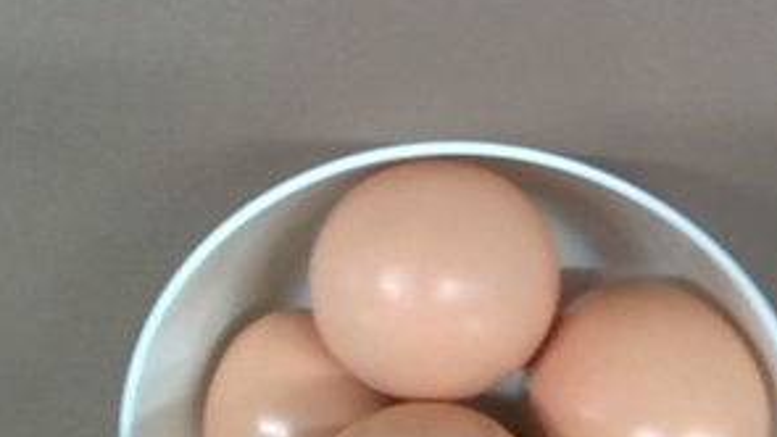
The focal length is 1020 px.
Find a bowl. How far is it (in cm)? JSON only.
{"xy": [617, 232], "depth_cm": 18.3}
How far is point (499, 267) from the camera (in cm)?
16.0
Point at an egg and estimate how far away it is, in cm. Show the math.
Location: (435, 277)
Edges: (312, 280), (559, 280)
Span in pixels = 559 - 312 = 247 px
Real span: about 4.0 cm
Depth = focal length * real span / span in pixels = 1020 * 4.0 / 247 = 16.5 cm
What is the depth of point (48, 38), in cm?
20.8
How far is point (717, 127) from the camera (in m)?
0.204
